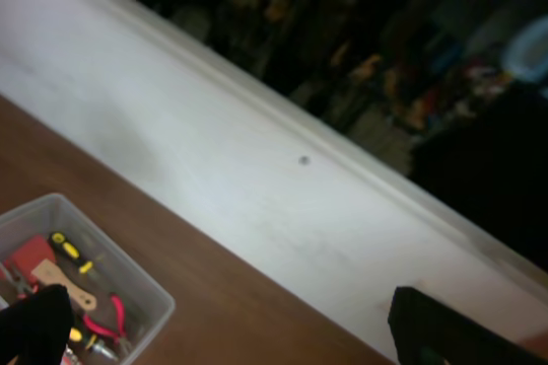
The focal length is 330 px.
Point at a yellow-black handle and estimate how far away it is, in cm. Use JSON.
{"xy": [65, 247], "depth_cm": 63.4}
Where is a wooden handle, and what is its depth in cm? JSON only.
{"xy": [49, 274], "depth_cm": 59.5}
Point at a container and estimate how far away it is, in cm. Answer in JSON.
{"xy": [49, 214], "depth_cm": 63.4}
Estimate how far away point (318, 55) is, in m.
0.725
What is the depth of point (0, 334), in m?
0.066
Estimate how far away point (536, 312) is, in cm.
61.4
